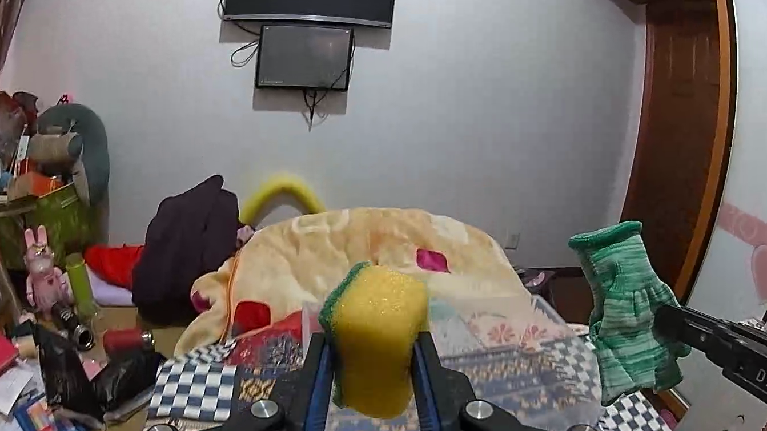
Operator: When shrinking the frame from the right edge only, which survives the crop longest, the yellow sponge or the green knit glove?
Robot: the yellow sponge
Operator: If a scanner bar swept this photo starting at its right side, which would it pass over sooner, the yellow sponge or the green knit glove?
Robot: the green knit glove
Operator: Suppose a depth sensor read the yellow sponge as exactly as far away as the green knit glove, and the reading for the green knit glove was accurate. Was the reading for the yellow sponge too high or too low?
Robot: too high
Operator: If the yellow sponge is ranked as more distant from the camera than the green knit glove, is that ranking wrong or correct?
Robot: wrong
